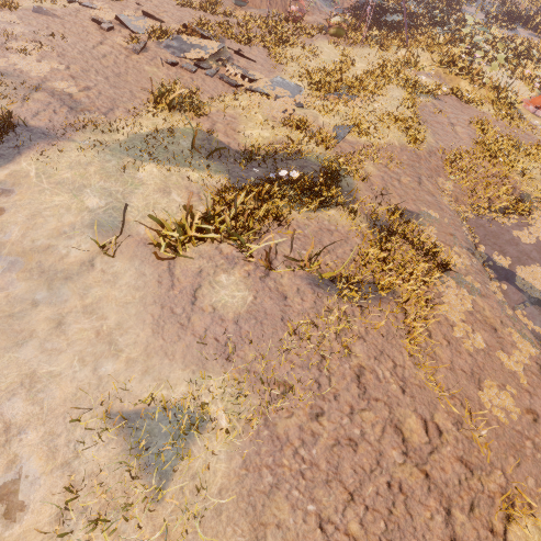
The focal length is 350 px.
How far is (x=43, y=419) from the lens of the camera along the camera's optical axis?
202 inches

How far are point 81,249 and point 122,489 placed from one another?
4.43 metres

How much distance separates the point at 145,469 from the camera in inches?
197

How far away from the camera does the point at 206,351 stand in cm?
624

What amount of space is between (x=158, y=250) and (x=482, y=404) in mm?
7112

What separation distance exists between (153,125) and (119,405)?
321 inches

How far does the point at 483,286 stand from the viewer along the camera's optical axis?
29.1ft

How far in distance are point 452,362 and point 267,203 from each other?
18.0ft

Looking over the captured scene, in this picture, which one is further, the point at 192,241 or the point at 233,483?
the point at 192,241

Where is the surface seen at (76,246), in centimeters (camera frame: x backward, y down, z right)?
(-713, -49, -385)

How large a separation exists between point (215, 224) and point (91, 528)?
5.46 meters

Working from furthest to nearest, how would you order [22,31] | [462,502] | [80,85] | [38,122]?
[22,31], [80,85], [38,122], [462,502]

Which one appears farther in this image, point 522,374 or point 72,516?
point 522,374

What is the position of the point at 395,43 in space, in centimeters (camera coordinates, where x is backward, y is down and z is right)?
(-2162, -1438, 793)

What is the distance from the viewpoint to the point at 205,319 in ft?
21.7

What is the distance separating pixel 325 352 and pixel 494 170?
1100 centimetres

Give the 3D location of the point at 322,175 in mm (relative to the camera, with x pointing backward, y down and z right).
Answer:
(-9903, -2731, 1483)

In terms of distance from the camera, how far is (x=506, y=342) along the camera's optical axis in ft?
25.6

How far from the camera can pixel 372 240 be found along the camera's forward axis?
29.2 ft

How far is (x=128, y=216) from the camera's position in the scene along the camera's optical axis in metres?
7.89

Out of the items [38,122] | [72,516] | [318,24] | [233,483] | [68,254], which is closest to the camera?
[72,516]

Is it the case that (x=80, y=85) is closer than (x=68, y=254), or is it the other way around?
(x=68, y=254)

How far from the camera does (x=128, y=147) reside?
9.31 meters
